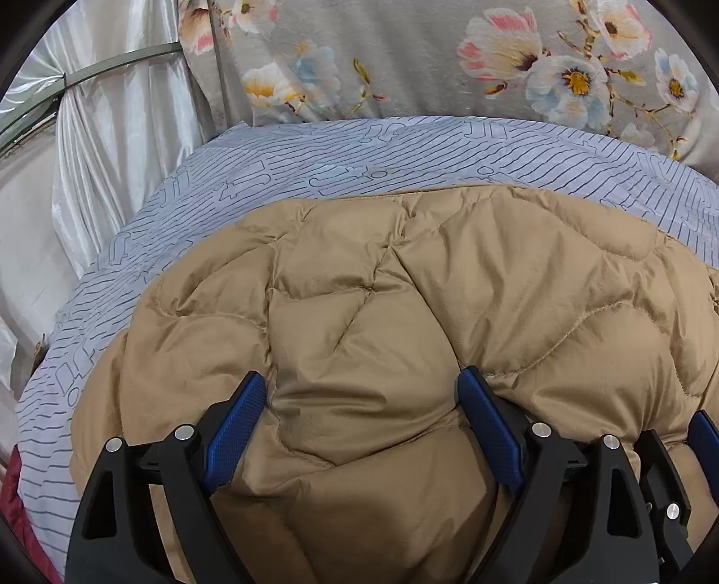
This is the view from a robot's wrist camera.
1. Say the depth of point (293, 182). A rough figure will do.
Around 41cm.
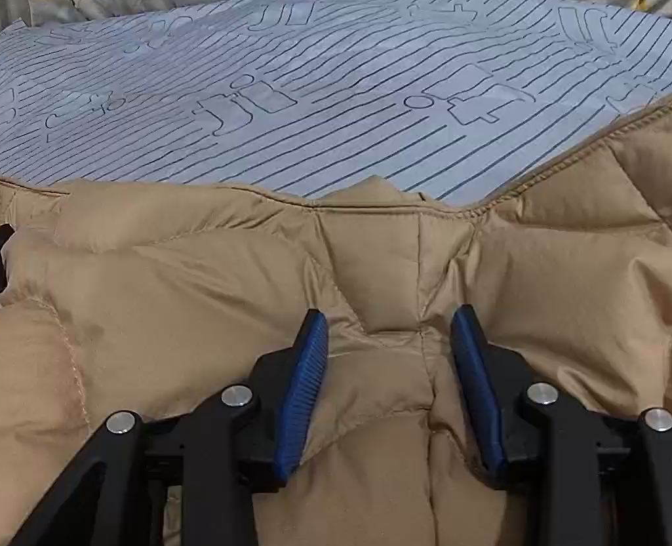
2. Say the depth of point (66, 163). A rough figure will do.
Around 31cm.
